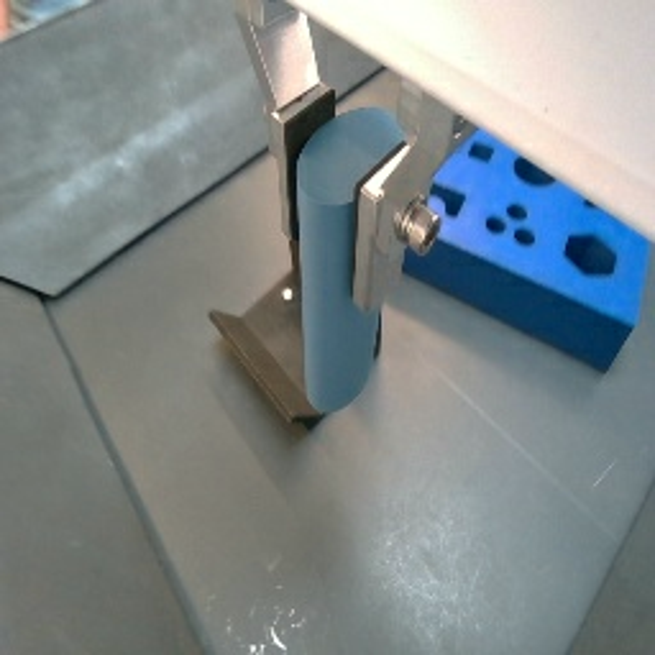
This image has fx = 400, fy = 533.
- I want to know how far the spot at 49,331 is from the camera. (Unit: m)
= 0.41
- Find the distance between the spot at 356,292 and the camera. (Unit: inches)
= 5
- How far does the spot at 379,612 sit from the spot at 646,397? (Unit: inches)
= 10
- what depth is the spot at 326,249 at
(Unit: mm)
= 128
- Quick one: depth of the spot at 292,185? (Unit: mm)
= 135
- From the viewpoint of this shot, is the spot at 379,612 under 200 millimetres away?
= No.
